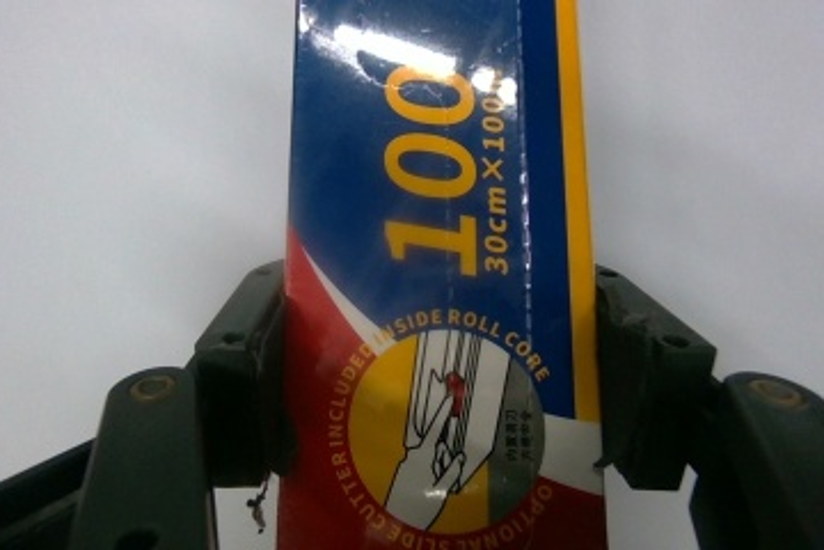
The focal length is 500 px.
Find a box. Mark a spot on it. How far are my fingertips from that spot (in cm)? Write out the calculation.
Where the fingertips would meet: pixel (418, 303), depth ~ 11.2 cm
Box: pixel (442, 399), depth ~ 8.1 cm
Ahead = object depth - fingertip depth = 8.1 - 11.2 = -3.1 cm
Right of the fingertips ~ 0.2 cm
Down from the fingertips ~ 1.4 cm
Straight-line distance = sqrt(ahead**2 + right**2 + down**2) = sqrt((-3.1)**2 + 0.2**2 + 1.4**2) = 3.4 cm
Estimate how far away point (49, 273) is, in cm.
14.5
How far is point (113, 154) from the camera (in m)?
0.148
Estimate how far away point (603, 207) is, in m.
0.142
